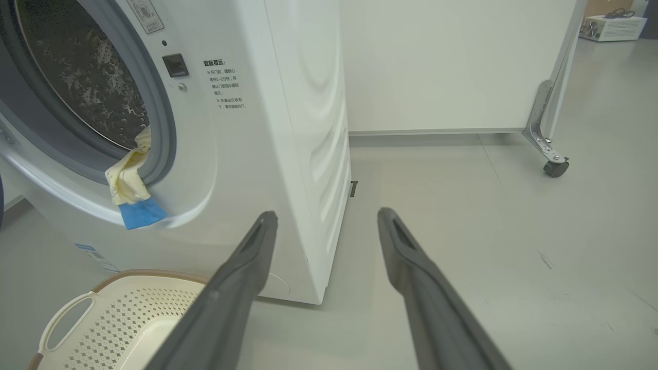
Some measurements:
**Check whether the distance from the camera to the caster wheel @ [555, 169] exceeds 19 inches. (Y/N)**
Y

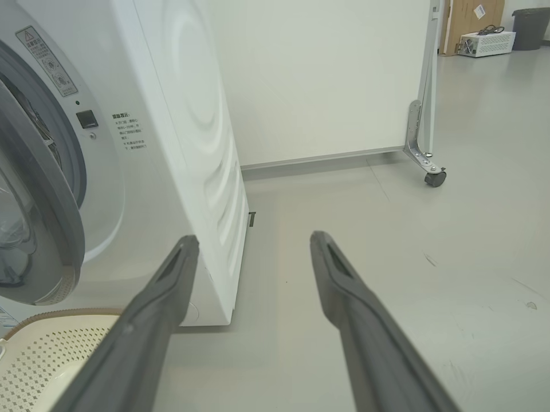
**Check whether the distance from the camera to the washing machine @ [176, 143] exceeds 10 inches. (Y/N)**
Y

